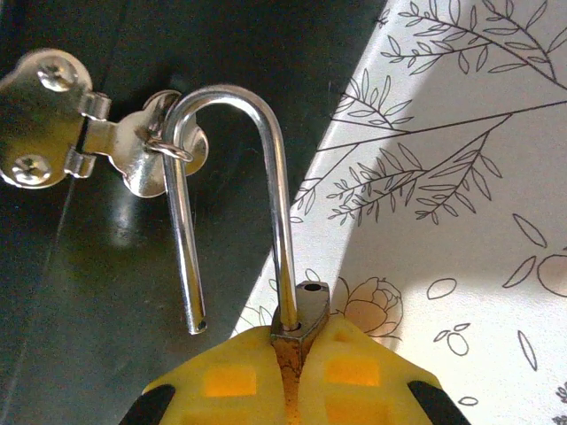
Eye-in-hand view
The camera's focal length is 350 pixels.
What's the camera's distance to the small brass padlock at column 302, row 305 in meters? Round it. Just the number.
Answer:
0.09
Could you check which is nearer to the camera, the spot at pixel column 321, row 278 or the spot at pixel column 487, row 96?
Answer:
spot at pixel column 487, row 96
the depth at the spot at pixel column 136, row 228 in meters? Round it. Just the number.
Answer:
0.09
